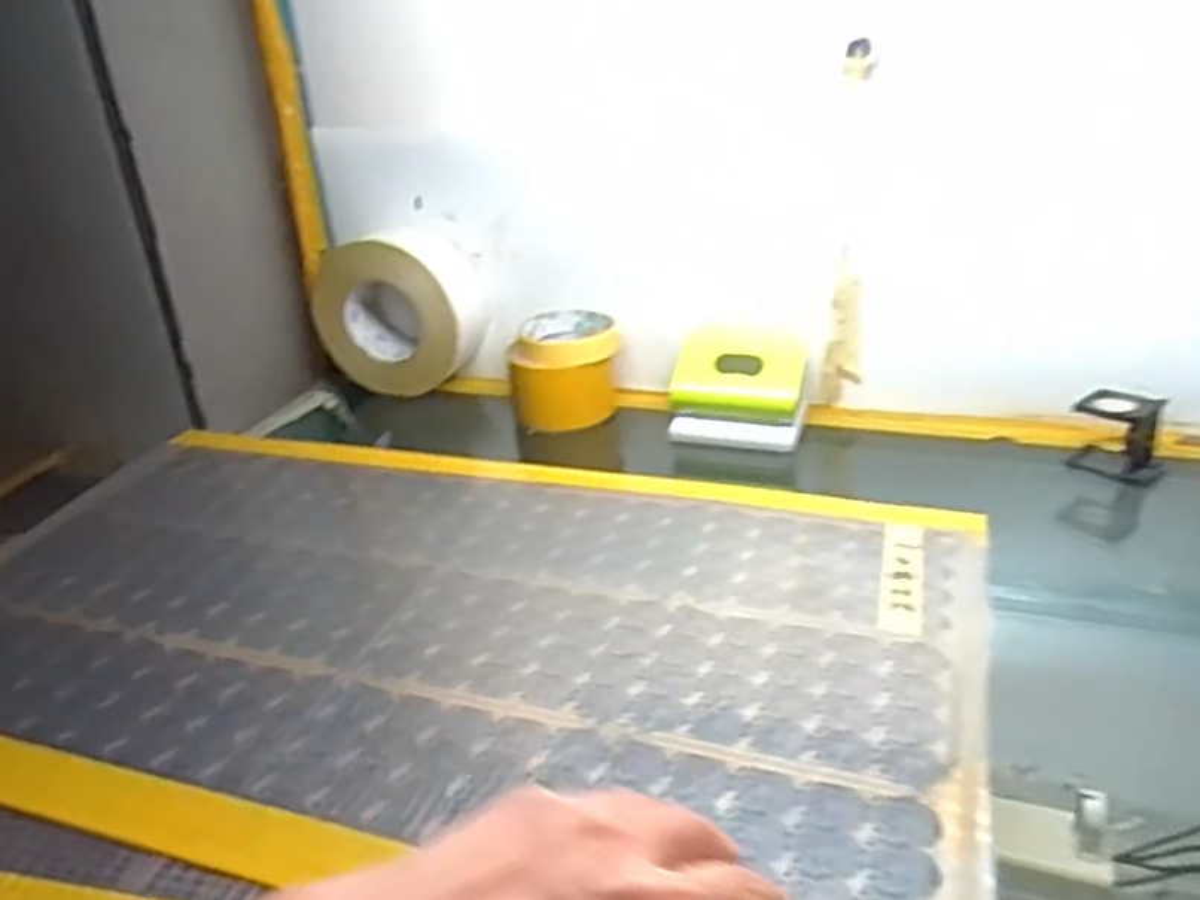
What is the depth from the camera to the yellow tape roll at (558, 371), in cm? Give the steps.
Opposite edges: (564, 310), (564, 433)
Real span across the view ≈ 10.4 cm
Span in pixels = 433 - 310 = 123 px
Focal length ≈ 940 px
Depth = focal length · real span / span in pixels = 940 · 10.4 / 123 = 79.5 cm
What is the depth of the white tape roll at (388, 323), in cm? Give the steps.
Opposite edges: (310, 310), (488, 310)
Real span across the view ≈ 15.7 cm
Span in pixels = 488 - 310 = 178 px
Depth = focal length · real span / span in pixels = 940 · 15.7 / 178 = 82.9 cm
